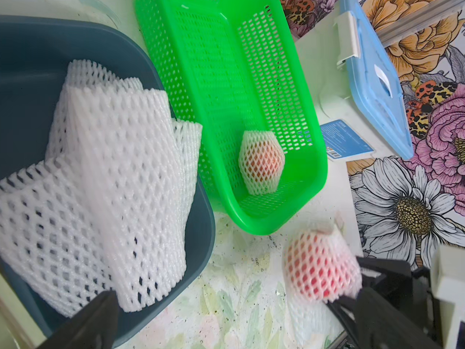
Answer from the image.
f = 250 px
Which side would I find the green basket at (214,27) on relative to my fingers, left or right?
Left.
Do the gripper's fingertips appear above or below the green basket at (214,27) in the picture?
Below.
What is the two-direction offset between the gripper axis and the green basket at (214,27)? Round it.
Left: 4 centimeters, then up: 10 centimeters.
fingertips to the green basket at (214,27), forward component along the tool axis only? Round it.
44 centimeters.
